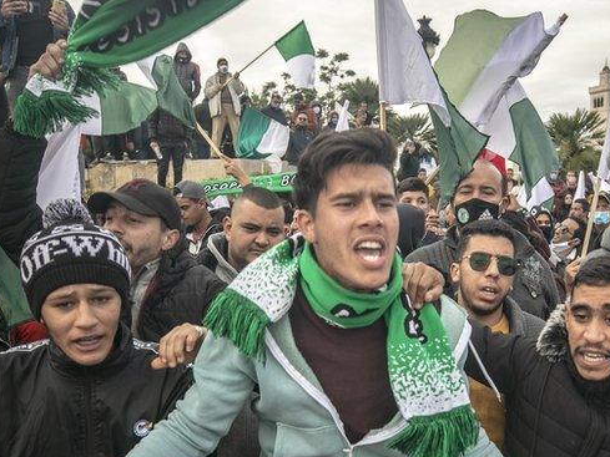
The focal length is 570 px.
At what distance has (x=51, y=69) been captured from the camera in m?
3.25

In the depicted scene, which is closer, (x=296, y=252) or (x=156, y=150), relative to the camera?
(x=296, y=252)

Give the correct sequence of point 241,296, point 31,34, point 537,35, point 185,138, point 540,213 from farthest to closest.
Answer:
point 185,138, point 540,213, point 31,34, point 537,35, point 241,296

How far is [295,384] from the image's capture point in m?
2.06

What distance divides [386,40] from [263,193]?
1.56 metres

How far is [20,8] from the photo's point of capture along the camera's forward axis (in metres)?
6.24

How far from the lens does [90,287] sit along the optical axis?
7.96ft

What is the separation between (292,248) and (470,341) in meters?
0.94

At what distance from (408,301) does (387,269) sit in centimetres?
19

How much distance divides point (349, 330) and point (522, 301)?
2240 millimetres

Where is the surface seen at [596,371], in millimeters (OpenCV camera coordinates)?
(1250, 615, 2281)

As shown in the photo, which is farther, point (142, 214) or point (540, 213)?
point (540, 213)

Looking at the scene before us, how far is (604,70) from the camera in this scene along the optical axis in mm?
52794

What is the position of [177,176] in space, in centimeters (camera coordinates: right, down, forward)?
(-250, -104, 1225)

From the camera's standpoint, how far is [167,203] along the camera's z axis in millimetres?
3962

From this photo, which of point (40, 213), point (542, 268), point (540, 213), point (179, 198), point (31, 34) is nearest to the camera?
point (40, 213)

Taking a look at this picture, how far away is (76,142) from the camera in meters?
4.51

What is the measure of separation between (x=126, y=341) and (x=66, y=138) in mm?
2481

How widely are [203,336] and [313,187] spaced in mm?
769

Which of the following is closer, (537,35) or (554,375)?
(554,375)

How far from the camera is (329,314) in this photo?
6.80 feet

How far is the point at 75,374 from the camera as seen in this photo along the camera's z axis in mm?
2330

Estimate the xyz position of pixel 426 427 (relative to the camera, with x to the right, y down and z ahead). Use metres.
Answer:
(0.43, 0.70, 1.94)
